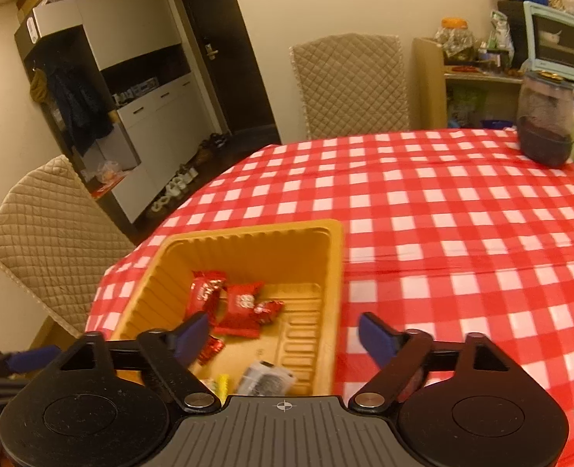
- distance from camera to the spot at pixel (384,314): 26 centimeters.
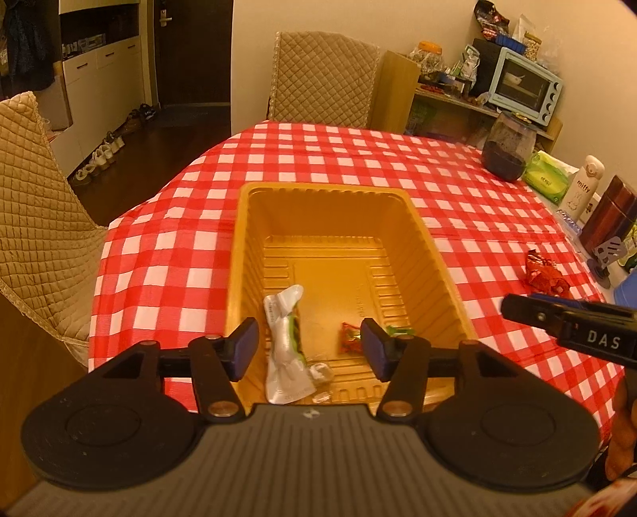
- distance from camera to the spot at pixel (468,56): 105 centimeters.
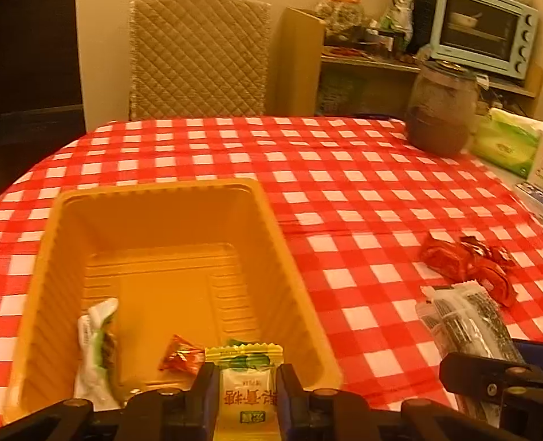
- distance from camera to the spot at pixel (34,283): 30 centimeters.
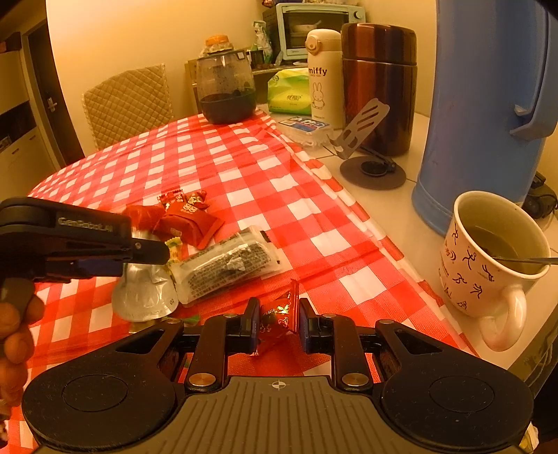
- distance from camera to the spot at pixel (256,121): 50 centimeters.
